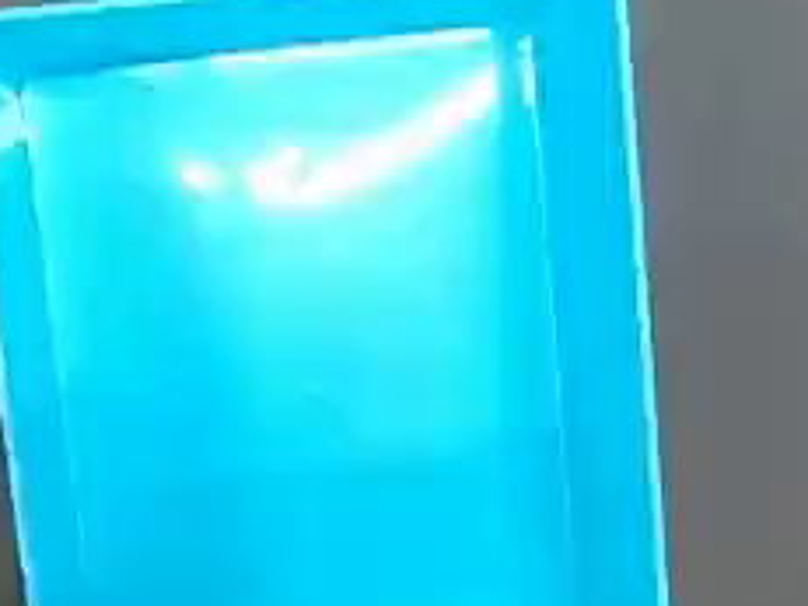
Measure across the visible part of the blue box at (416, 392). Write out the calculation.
Actual size ≈ 25.4 cm
Edges: (7, 444), (649, 364)
Size in pixels = √((649 - 7)² + (444 - 364)²) = 647 px
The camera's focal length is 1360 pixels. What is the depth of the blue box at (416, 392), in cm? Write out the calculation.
Depth = focal length · actual size / size in pixels = 1360 · 25.4 / 647 = 53.4 cm
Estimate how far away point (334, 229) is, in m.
0.585
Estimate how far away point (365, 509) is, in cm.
60.1
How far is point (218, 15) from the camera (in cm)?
50.6
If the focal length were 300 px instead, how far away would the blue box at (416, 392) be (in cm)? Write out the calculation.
Depth = focal length · actual size / size in pixels = 300 · 25.4 / 647 = 11.8 cm
